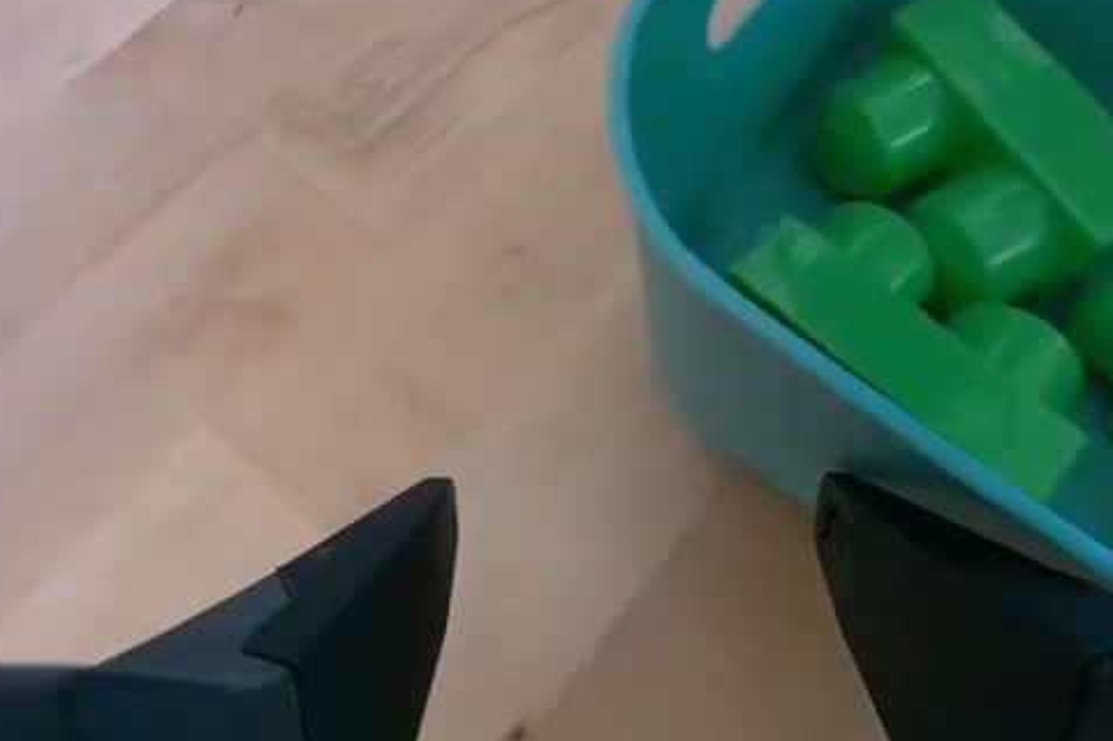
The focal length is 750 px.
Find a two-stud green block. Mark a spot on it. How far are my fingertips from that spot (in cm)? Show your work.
Where the fingertips would meet: pixel (633, 523), depth ≈ 11.0 cm
Two-stud green block: pixel (966, 109), depth ≈ 14.4 cm
Ahead = object depth - fingertip depth = 14.4 - 11.0 = 3.4 cm
Right of the fingertips ≈ 6.8 cm
Down from the fingertips ≈ -7.4 cm
Distance = √(ahead² + right² + down²) = √(3.4² + 6.8² + (-7.4)²) = 10.6 cm
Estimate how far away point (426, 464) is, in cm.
15.4
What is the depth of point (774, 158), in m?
0.16
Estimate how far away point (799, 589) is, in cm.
14.5
